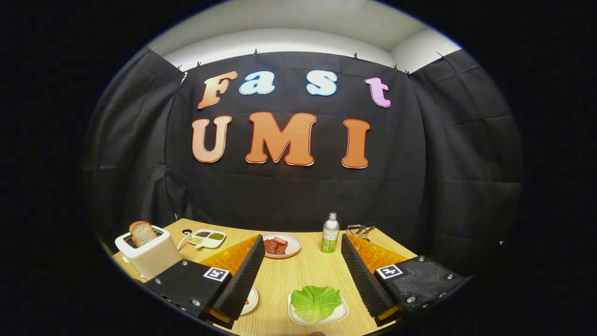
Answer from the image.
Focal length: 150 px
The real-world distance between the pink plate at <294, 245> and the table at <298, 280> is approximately 22.9 centimeters.
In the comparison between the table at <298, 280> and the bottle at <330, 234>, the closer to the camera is the table.
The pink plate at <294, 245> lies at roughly 58.4 centimeters from the camera.
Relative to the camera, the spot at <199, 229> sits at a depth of 56.5 centimeters.
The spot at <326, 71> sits 77.1 centimeters from the camera.
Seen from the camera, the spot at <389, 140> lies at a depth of 81.3 centimeters.
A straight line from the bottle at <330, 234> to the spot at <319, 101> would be 77.7 centimeters long.
